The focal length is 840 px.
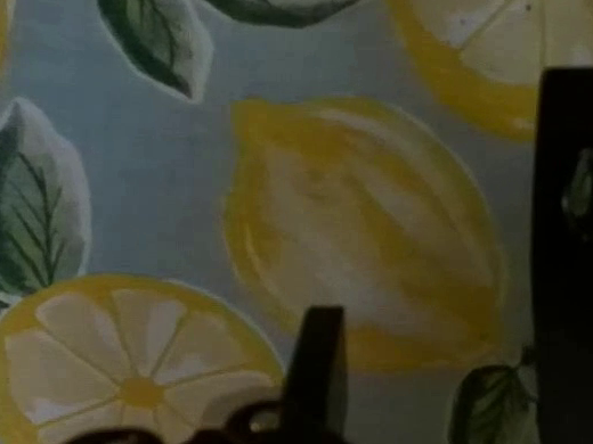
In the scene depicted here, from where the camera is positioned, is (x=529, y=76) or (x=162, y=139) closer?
(x=529, y=76)

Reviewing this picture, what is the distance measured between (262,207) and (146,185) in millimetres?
29

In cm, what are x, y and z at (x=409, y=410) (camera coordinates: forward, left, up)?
(21.3, -2.9, -4.9)

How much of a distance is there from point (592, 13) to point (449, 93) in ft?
0.120

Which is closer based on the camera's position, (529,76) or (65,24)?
(529,76)

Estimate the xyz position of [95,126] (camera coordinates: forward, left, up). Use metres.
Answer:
(0.210, 0.047, 0.023)

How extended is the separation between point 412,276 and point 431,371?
0.026 metres

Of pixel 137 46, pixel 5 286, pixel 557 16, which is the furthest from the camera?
pixel 5 286

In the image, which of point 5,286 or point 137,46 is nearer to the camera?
point 137,46

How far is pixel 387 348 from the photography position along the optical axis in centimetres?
21.0

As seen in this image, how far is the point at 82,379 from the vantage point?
0.228m

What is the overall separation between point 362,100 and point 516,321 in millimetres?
66

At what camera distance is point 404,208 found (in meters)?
0.200

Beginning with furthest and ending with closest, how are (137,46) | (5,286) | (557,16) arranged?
1. (5,286)
2. (137,46)
3. (557,16)

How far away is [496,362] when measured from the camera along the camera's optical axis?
20.6cm

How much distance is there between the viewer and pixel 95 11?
0.669 ft

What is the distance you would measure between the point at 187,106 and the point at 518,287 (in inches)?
3.57

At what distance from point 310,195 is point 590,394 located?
0.278ft

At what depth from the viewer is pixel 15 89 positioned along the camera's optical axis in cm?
21.2

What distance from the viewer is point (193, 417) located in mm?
226

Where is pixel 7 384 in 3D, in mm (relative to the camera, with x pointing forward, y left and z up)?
(233, 75, -43)

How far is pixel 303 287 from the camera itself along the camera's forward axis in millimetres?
210

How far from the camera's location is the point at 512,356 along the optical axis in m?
0.204
